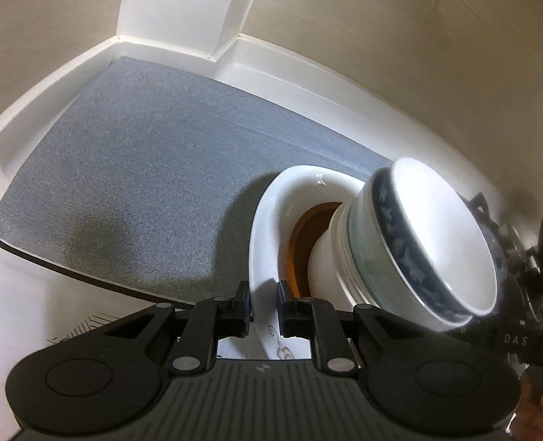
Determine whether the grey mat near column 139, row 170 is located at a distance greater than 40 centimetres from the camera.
no
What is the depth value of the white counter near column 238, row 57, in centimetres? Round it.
37 centimetres
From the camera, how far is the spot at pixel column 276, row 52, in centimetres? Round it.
36 centimetres
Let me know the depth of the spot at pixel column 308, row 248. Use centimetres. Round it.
18 centimetres
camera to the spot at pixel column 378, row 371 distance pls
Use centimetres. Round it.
5 centimetres
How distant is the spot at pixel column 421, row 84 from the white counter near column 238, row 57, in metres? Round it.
0.31 metres
